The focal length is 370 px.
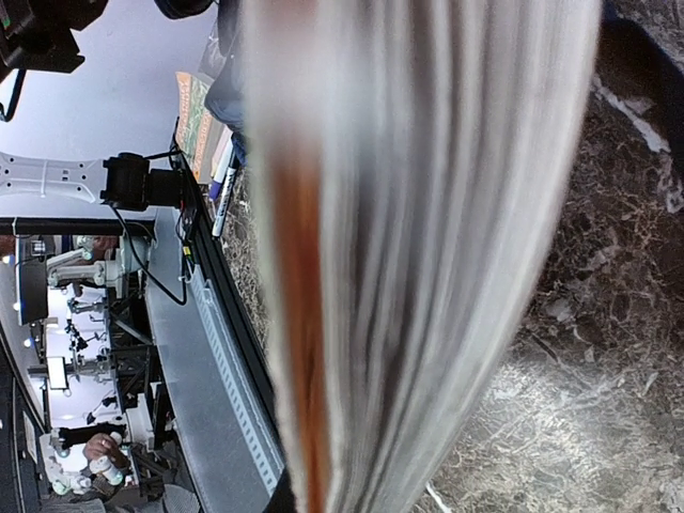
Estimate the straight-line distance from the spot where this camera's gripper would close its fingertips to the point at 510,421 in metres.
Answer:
0.111

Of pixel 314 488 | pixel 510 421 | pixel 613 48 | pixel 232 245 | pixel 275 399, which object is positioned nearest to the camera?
pixel 314 488

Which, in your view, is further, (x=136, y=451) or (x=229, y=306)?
(x=136, y=451)

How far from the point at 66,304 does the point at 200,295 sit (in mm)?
3584

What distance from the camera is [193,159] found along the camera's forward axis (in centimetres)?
49.1

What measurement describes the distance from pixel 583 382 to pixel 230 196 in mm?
402

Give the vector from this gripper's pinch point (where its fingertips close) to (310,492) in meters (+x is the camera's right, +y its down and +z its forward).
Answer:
(-0.005, -0.005, -0.031)

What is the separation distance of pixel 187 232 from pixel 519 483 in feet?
1.785

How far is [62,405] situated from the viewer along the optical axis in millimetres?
2716

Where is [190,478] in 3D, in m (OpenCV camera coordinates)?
(-0.315, 0.492, 0.673)

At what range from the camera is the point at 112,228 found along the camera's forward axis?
773mm

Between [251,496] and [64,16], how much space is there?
1.688ft

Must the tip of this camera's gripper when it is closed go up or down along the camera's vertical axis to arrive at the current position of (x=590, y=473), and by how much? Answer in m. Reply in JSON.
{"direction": "down", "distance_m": 0.047}

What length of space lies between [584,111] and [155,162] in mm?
738

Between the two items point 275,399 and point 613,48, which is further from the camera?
point 275,399

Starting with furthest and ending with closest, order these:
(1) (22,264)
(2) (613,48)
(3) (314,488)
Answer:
1. (1) (22,264)
2. (2) (613,48)
3. (3) (314,488)

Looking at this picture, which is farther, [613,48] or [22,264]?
[22,264]

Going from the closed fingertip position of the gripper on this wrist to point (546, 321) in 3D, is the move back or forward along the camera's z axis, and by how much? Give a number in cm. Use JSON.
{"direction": "forward", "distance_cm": 5.0}

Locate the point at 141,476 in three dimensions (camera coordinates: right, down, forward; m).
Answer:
(-0.564, 0.648, 0.850)

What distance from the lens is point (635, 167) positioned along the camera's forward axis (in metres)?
0.110

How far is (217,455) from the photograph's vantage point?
1.622 feet

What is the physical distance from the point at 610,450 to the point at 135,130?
33.30 inches

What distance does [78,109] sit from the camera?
1.848 feet

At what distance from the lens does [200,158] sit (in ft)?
1.517

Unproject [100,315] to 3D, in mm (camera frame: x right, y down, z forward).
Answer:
(-2395, 608, 3251)

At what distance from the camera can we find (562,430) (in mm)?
132

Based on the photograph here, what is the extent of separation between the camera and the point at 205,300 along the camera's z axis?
1.624ft
